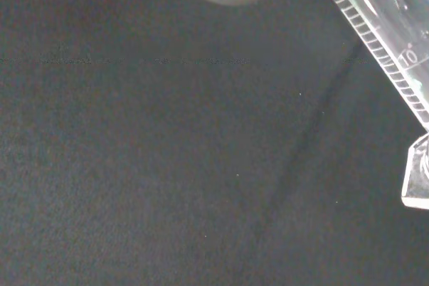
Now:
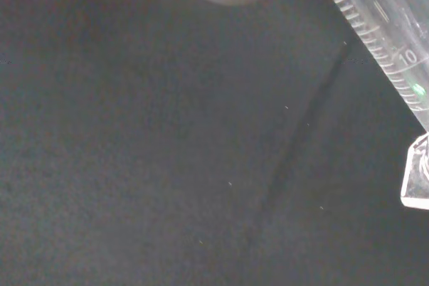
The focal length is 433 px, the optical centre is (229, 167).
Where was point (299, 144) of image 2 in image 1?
[312, 134]
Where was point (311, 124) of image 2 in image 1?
[325, 113]
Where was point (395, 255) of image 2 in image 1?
[411, 254]
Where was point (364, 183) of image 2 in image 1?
[380, 177]
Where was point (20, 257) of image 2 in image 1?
[14, 249]
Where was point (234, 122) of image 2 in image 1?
[242, 110]
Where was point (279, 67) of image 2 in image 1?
[292, 52]
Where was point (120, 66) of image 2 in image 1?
[121, 48]
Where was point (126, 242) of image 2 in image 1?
[126, 235]
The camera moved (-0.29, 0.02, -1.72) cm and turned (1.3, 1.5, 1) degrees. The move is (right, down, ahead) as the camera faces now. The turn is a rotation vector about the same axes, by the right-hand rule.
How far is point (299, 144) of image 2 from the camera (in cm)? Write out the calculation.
Match in image 1: (312, 134)
Lens distortion: small
Corrected for the turn = (312, 134) rotated by (-1.3, -1.5, -1) degrees = (300, 143)
Parallax in x = 300 − 299 = 1 px, too small to triangulate
Estimated depth ≈ 30.8 cm
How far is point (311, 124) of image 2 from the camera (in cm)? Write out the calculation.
Match in image 1: (325, 113)
Lens distortion: small
Corrected for the turn = (325, 113) rotated by (-1.3, -1.5, -1) degrees = (312, 122)
Parallax in y = 122 − 124 = -2 px, too small to triangulate
Estimated depth ≈ 30.9 cm
